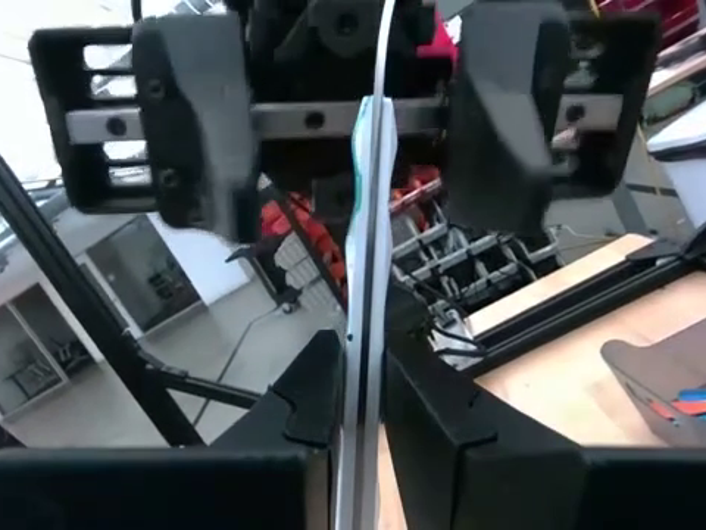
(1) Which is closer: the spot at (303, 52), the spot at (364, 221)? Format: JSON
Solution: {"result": "spot at (364, 221)"}
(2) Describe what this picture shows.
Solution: A black gripper holds a thin, pale item upright in a tilted view of a cluttered indoor workspace with a light wooden surface, black frame bars and red items in the background.
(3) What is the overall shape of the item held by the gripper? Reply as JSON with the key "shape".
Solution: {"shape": "long and thin"}
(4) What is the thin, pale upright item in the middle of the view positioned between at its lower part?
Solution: two black gripper jaws
